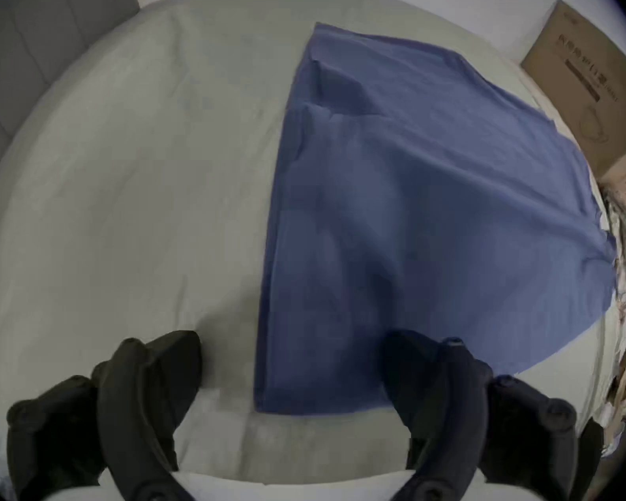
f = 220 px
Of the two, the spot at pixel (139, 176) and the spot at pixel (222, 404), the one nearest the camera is the spot at pixel (222, 404).
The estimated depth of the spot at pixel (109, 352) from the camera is 8 cm.
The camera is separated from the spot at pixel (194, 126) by 12 cm.
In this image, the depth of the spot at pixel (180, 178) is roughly 11 cm.
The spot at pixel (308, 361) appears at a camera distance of 9 cm.
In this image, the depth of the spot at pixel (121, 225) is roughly 9 cm.
